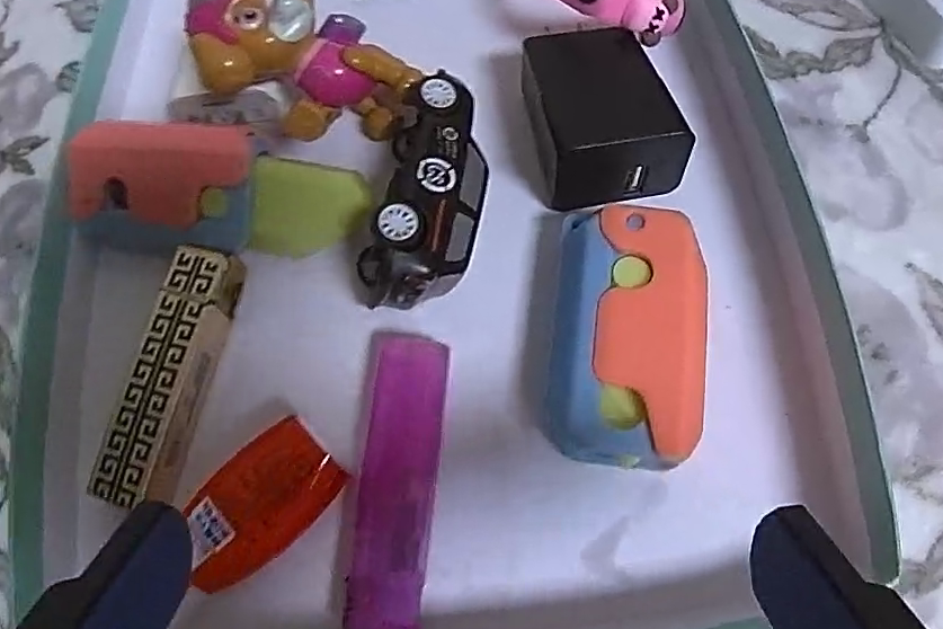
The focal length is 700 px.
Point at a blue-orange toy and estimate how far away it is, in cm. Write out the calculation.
Location: (634, 342)
Opposite edges: (550, 329), (707, 344)
Size in pixels = √((707 − 550)² + (344 − 329)²) = 158 px
Real size ≈ 4.1 cm
Depth = focal length × real size / size in pixels = 700 × 4.1 / 158 = 18.2 cm
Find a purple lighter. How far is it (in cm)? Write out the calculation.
Location: (392, 483)
Opposite edges: (357, 483), (434, 492)
Size in pixels = √((434 − 357)² + (492 − 483)²) = 78 px
Real size ≈ 2.0 cm
Depth = focal length × real size / size in pixels = 700 × 2.0 / 78 = 17.9 cm
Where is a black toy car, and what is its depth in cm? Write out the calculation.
Location: (426, 206)
Opposite edges: (387, 183), (481, 210)
Size in pixels = √((481 − 387)² + (210 − 183)²) = 98 px
Real size ≈ 2.7 cm
Depth = focal length × real size / size in pixels = 700 × 2.7 / 98 = 19.3 cm
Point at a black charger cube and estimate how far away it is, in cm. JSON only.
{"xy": [601, 122], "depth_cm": 19.0}
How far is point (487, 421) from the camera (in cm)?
18.8
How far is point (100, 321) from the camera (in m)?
0.21
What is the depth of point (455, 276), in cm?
18.4
